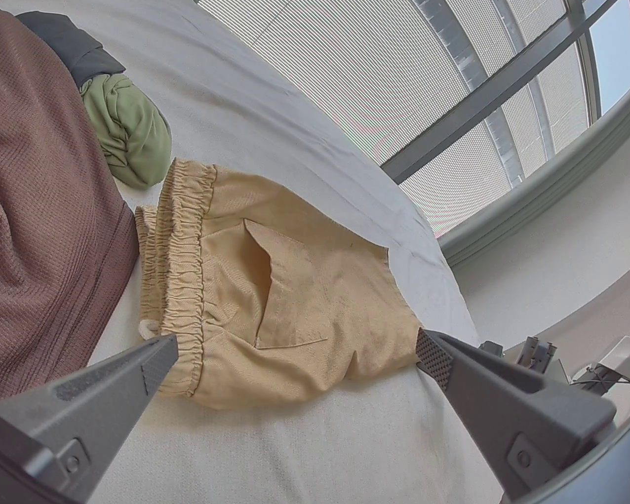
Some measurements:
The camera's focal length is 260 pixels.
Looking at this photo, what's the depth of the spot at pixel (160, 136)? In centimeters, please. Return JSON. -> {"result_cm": 20.5}
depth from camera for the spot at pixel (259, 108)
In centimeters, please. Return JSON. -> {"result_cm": 49.4}
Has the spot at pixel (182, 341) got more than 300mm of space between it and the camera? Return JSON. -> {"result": false}
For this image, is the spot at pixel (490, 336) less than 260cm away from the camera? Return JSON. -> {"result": true}
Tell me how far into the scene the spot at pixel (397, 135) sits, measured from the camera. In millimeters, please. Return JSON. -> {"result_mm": 1357}
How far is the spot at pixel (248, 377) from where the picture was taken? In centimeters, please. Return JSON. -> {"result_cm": 16.7}
